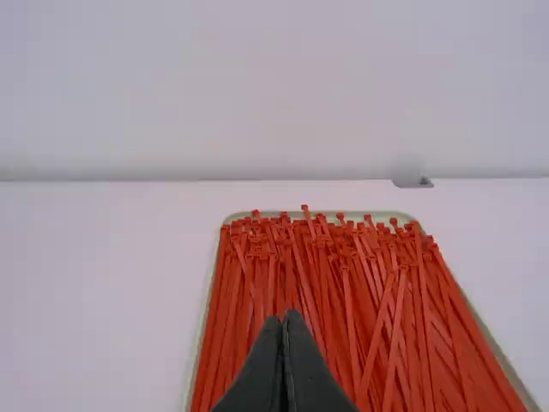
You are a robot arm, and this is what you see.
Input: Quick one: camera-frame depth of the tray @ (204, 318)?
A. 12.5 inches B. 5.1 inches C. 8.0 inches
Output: A. 12.5 inches
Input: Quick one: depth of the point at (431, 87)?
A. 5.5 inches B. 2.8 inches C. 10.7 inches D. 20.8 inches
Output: D. 20.8 inches
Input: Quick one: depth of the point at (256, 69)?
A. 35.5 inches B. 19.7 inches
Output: B. 19.7 inches
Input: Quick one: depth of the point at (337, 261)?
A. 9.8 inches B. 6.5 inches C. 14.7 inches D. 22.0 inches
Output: C. 14.7 inches
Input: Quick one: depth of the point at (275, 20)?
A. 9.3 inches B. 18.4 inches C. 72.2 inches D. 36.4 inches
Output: B. 18.4 inches
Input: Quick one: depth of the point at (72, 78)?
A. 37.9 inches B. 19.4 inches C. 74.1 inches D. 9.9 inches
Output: B. 19.4 inches
